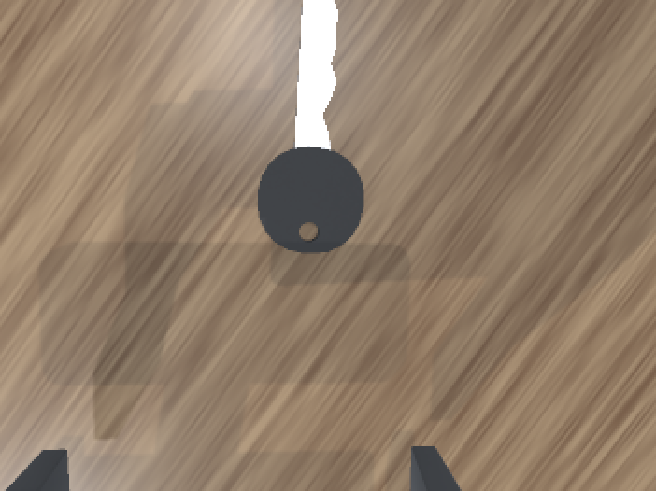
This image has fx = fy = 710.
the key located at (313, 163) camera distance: 143 millimetres
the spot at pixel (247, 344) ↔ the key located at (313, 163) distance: 40 millimetres
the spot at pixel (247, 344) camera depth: 149 millimetres
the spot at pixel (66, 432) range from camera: 148 millimetres
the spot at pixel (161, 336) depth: 147 millimetres
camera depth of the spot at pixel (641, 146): 152 millimetres
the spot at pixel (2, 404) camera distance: 146 millimetres
